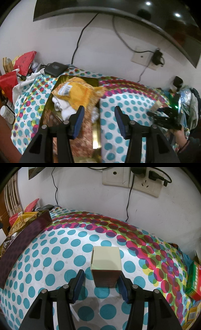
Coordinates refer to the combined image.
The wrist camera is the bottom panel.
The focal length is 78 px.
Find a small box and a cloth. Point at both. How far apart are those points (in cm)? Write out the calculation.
Small box: pixel (106, 266), depth ≈ 6.8 cm
Cloth: pixel (62, 255), depth ≈ 15.1 cm
Gap in the image plane ≈ 8.5 cm
Depth gap = 15.1 - 6.8 = 8.3 cm
Straight-line distance = sqrt(gap in the image plane^2 + depth gap^2) = sqrt(8.5^2 + 8.3^2) = 11.9 cm
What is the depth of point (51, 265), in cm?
13.5
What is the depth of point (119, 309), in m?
0.09
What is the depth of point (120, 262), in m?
0.07
